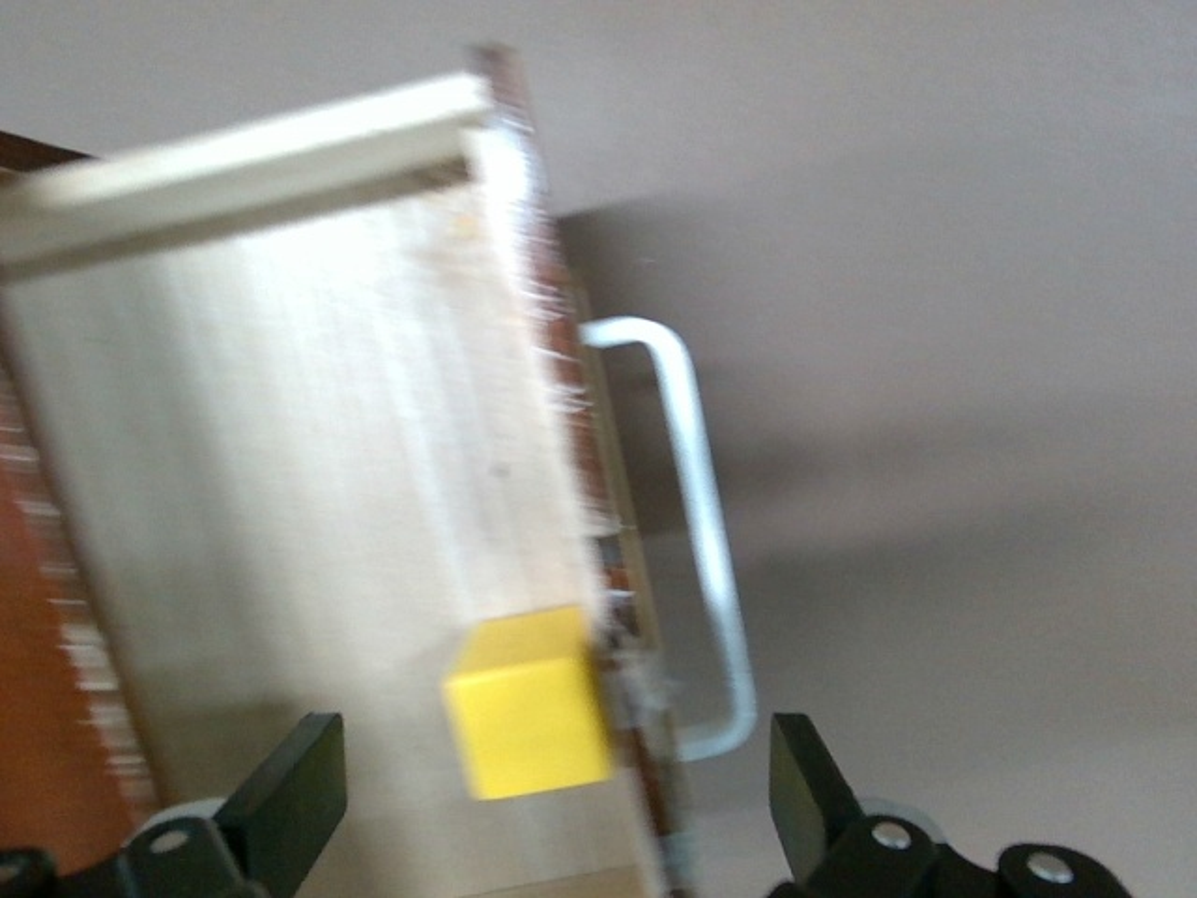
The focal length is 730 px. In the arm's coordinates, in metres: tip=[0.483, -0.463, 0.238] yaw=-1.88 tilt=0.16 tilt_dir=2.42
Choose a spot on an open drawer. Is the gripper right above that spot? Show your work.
Open drawer: pixel (320, 468)
Going straight down, the gripper lands at: (585, 599)
Gap right in the image ≈ -0.107 m
Gap up in the image ≈ 0.031 m
Image right, in the arm's axes = (cos(yaw), sin(yaw)) = (cos(-1.88), sin(-1.88)) = (-0.304, -0.953)
Image up, in the arm's axes = (-sin(yaw), cos(yaw)) = (0.953, -0.304)
Move = gap right × image right + gap up × image up = -0.107 × (-0.304, -0.953) + 0.031 × (0.953, -0.304) = (0.062, 0.093) m
Target = tip + move = (0.483, -0.463) + (0.062, 0.093) = (0.545, -0.370) m
Length of the move = √(0.062² + 0.093²) = 0.112 m
Lined up (within 0.02 m)? 0.112 ≥ 0.02, so no
